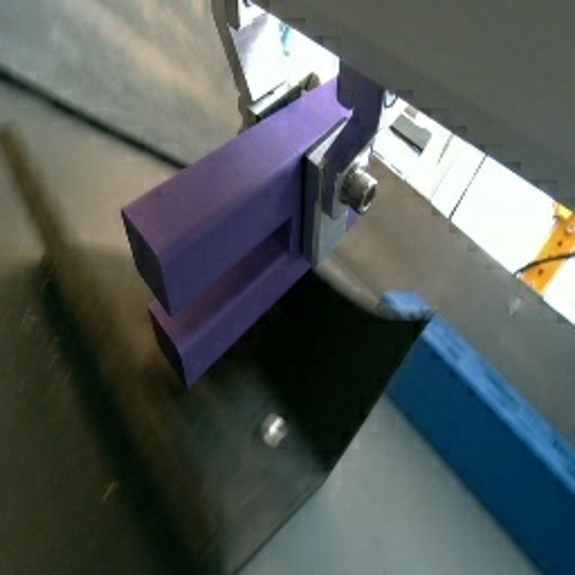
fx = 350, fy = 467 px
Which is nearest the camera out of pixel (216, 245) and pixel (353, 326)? pixel (216, 245)
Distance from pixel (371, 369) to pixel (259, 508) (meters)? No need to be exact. approx. 0.06 meters
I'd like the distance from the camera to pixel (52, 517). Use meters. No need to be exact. approx. 0.08 meters
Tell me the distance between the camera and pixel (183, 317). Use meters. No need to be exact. approx. 0.12 meters
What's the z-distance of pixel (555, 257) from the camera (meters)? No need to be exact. approx. 0.51 meters
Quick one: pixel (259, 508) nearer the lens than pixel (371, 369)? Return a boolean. true
